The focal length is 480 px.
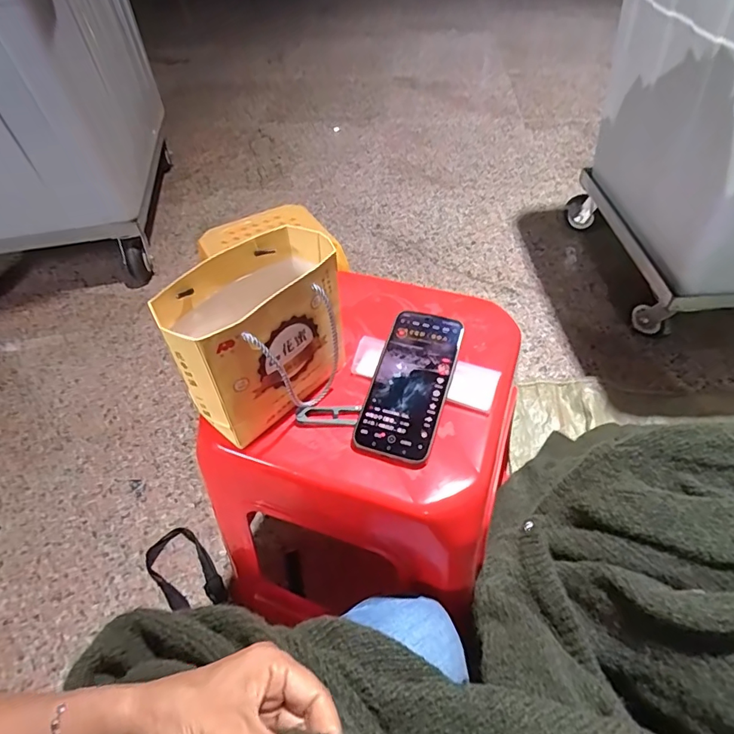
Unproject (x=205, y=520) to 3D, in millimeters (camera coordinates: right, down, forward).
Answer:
(-312, 297, 921)

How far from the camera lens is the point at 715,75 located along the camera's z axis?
795 millimetres

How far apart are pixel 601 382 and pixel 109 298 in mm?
1278

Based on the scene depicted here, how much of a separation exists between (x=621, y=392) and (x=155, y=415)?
1040 millimetres

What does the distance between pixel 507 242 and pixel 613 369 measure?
0.514m

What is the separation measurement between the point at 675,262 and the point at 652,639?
0.790 meters

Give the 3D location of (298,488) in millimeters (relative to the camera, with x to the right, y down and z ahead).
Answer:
(-68, 121, 474)

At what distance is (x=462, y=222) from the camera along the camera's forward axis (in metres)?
1.490

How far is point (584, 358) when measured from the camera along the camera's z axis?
3.737ft

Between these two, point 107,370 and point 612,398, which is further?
point 107,370

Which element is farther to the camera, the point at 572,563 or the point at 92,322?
the point at 92,322

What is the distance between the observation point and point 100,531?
0.907 meters

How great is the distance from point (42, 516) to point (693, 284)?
1.360 metres

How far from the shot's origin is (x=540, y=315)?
1234mm

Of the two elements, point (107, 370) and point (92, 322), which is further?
point (92, 322)

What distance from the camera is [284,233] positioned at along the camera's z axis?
0.449 meters

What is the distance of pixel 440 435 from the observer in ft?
1.521

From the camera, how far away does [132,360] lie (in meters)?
1.178

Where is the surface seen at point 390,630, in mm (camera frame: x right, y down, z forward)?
(22, 240, 435)

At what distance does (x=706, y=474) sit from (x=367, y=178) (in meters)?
1.441

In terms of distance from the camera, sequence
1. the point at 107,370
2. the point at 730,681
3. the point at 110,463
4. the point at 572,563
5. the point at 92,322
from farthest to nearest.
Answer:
the point at 92,322 > the point at 107,370 > the point at 110,463 > the point at 572,563 > the point at 730,681

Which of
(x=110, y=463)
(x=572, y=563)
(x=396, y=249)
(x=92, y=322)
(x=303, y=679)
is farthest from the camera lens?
(x=396, y=249)

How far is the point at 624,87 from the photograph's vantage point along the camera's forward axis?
42.22 inches
